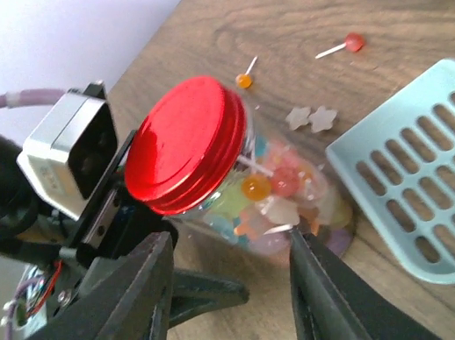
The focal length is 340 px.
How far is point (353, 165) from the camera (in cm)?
20.8
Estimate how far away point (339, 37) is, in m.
0.295
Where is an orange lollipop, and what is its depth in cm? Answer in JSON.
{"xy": [244, 81], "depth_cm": 34.0}
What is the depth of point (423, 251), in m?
0.171
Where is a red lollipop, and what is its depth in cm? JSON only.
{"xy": [352, 42], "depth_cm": 26.8}
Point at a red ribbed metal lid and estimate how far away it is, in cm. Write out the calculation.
Location: (187, 143)
Endpoints: (146, 203), (226, 89)
Size in the image = √((226 - 146)² + (203 - 89)²) = 139 px
True size ≈ 5.7 cm
Depth = focal length · true size / size in the image = 340 · 5.7 / 139 = 13.9 cm
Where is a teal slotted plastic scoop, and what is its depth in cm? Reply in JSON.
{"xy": [437, 191], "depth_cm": 18.1}
